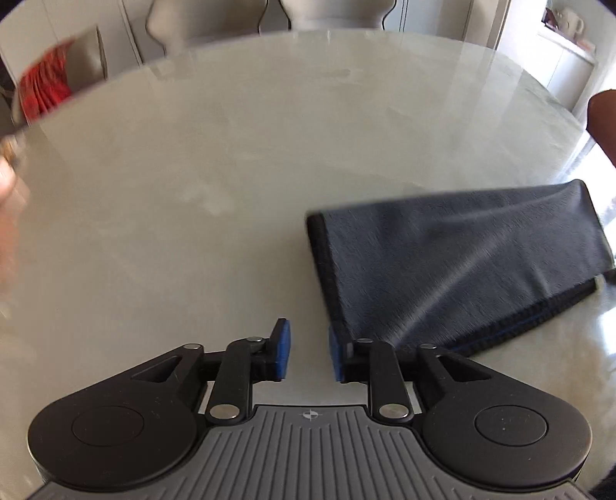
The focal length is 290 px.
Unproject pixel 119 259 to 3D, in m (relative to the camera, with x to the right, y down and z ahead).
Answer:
(-0.187, -0.002, 0.241)

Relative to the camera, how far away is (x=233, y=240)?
9.70 inches

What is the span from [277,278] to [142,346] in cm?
12.9

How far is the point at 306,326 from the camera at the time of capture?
211mm

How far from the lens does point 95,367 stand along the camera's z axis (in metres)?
0.193

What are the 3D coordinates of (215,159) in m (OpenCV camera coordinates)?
(-0.104, -0.112, 0.294)

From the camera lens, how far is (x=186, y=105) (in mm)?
355

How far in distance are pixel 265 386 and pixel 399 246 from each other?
0.146 metres

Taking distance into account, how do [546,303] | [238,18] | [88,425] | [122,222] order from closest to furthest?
[88,425] < [546,303] < [122,222] < [238,18]

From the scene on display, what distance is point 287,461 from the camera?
45mm

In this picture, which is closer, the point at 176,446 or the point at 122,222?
the point at 176,446

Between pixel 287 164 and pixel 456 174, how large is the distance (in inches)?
7.27

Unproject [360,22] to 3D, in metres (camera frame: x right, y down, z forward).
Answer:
(0.210, -0.961, 0.852)

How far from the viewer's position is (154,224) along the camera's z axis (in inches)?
10.16

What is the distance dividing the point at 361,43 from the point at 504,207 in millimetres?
447

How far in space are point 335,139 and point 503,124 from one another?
0.279 m

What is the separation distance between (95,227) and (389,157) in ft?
1.109

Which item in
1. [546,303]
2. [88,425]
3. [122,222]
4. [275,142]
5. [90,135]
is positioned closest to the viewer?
[88,425]

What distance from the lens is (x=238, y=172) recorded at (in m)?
0.283

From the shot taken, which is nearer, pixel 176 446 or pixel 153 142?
pixel 176 446

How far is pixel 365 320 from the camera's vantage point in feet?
0.615

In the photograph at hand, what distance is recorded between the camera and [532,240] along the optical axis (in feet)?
0.703

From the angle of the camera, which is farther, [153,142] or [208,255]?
[153,142]
